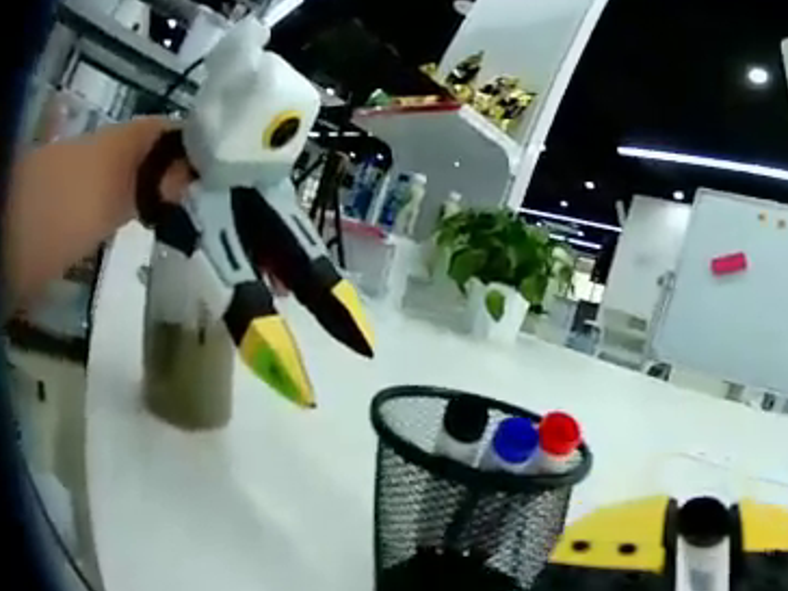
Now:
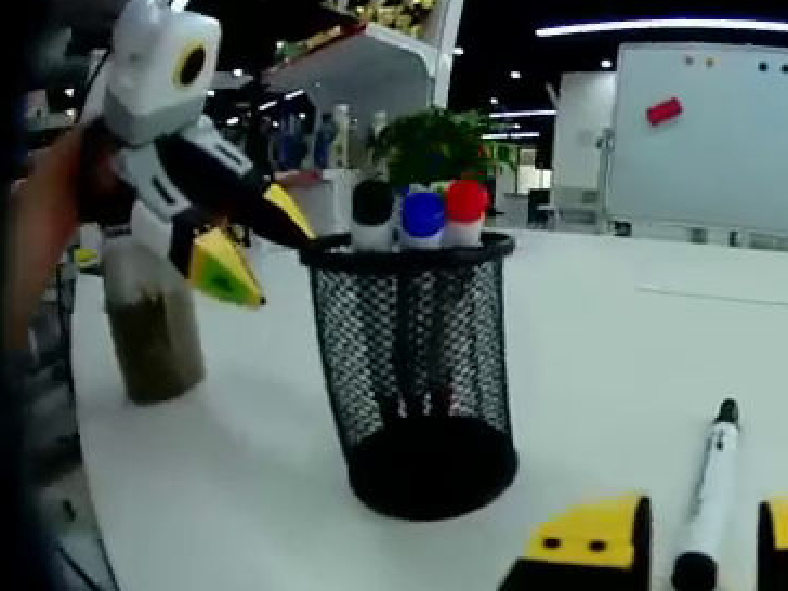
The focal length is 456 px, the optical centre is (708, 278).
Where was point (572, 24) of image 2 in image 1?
[653, 149]
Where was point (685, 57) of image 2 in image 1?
[758, 214]
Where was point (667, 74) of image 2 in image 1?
[739, 228]
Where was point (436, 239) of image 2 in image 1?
[518, 456]
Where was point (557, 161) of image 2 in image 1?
[612, 279]
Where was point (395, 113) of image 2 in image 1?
[469, 201]
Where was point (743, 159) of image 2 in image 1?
out of view
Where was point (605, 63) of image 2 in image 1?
[677, 195]
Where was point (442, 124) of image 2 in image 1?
[514, 230]
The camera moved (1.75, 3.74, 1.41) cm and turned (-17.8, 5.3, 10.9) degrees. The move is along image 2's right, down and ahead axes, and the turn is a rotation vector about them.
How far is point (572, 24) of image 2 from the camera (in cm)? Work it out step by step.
Same point in image 1: (653, 149)
Lens distortion: too large to triangulate
Depth ≈ 399.0 cm
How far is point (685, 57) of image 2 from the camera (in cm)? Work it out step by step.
Same point in image 1: (758, 214)
Lens distortion: too large to triangulate
Depth ≈ 132.4 cm
